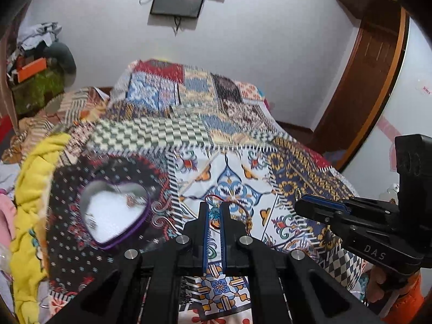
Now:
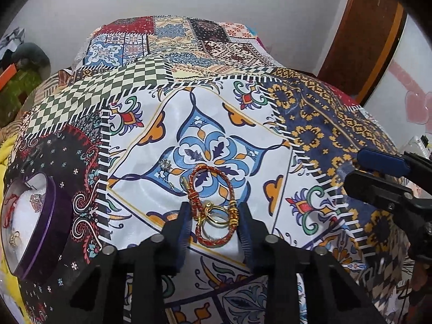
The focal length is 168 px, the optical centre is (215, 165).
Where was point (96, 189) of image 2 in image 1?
[170, 201]
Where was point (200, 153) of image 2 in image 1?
[228, 191]
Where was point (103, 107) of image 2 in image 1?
[169, 151]
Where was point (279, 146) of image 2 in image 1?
[269, 193]
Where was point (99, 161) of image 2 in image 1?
[170, 185]
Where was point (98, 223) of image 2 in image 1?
[175, 218]
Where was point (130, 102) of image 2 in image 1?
[189, 153]
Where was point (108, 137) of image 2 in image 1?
[173, 172]
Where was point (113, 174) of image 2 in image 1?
[182, 195]
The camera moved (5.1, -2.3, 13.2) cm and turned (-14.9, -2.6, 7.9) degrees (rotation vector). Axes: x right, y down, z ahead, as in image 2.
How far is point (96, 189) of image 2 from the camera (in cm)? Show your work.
In image 1: (170, 201)
Lens distortion: too large to triangulate
Estimated depth ≈ 11.5 cm
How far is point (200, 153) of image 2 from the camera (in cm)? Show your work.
In image 1: (228, 191)
Lens distortion: small
With the camera's turn undone = (228, 191) rotated by (14.9, 2.6, -7.9) degrees = (236, 145)
Shift in x = 236 - 200 = 36 px
Pixels from centre = 236 - 215 = 21 px
Depth = (focal length * move right - pixels from centre * move ahead) / shift = (168 * 5.1 - 21 * 13.2) / 36 = (856.8 - 277.2) / 36 = 579.6 / 36 = 16.1 cm
